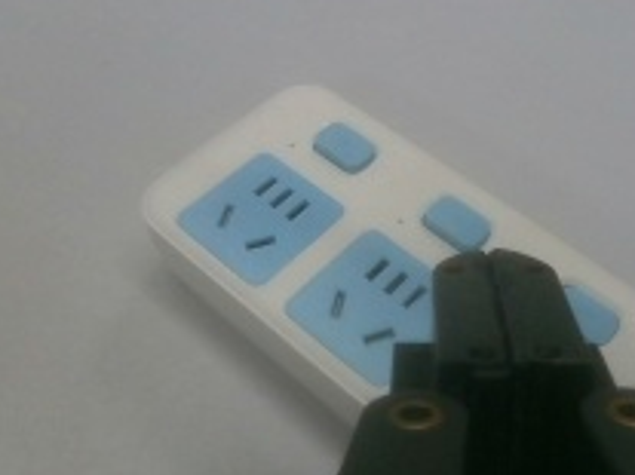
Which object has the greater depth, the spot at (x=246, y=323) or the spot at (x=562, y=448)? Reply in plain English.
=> Between the spot at (x=246, y=323) and the spot at (x=562, y=448), the object deeper in the scene is the spot at (x=246, y=323).
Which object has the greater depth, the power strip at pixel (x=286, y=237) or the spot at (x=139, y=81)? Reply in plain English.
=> Between the power strip at pixel (x=286, y=237) and the spot at (x=139, y=81), the object deeper in the scene is the spot at (x=139, y=81).
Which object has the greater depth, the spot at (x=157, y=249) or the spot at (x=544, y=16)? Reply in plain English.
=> Between the spot at (x=157, y=249) and the spot at (x=544, y=16), the object deeper in the scene is the spot at (x=544, y=16).
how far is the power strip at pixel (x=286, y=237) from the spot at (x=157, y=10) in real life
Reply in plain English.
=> The actual distance between the spot at (x=157, y=10) and the power strip at pixel (x=286, y=237) is close to 0.148 m.
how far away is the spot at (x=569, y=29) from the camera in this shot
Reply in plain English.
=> Measured from the camera, the spot at (x=569, y=29) is 0.266 m away.
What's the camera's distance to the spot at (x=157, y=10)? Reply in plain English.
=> Seen from the camera, the spot at (x=157, y=10) lies at a depth of 0.285 m.
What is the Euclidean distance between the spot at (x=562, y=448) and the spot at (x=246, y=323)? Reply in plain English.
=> The distance from the spot at (x=562, y=448) to the spot at (x=246, y=323) is 0.117 m.
